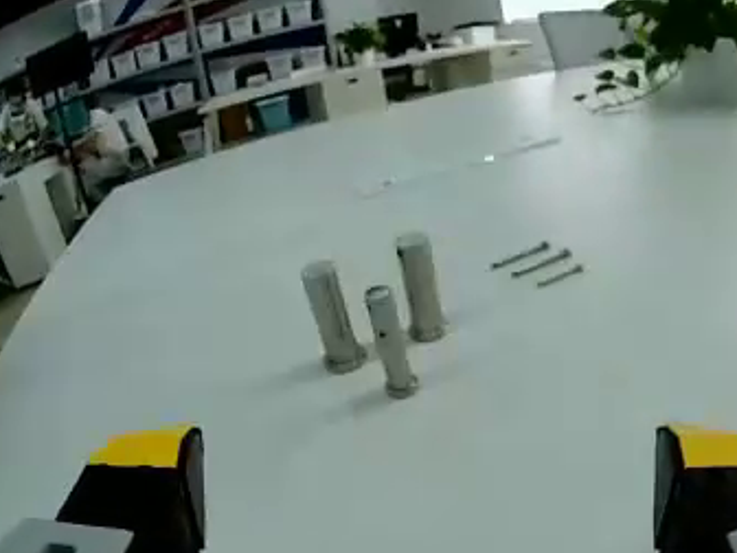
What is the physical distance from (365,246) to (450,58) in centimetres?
353.9

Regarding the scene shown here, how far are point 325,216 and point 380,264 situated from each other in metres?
0.148

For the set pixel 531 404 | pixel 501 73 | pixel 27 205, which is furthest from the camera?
pixel 501 73

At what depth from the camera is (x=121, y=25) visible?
409.3 cm

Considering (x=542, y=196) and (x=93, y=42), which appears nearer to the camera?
(x=542, y=196)

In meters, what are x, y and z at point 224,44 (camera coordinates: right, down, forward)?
(-1.632, -2.464, 4.445)

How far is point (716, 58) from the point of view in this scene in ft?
1.939

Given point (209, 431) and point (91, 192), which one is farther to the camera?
point (91, 192)

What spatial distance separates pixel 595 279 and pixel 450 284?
10.3 cm

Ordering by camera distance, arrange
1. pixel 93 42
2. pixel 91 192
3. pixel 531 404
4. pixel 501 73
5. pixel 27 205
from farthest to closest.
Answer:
pixel 93 42 > pixel 91 192 > pixel 501 73 > pixel 27 205 > pixel 531 404

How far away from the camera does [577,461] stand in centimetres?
17.6

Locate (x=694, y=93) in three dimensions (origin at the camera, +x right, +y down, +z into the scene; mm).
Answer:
(629, -345, 686)

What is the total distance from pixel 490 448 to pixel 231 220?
0.451 m

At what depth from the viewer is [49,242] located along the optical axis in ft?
9.031

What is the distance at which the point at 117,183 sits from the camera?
368.0 centimetres

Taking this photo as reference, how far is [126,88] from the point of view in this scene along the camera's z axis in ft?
14.460

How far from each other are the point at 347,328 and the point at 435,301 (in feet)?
0.177

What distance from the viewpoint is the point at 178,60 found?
173.15 inches

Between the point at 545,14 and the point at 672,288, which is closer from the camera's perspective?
the point at 672,288

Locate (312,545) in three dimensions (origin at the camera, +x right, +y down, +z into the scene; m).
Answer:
(-0.026, 0.114, 0.172)

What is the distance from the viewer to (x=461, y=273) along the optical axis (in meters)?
0.339

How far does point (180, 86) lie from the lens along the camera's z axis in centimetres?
450.6

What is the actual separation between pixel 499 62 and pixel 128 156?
3.294 m
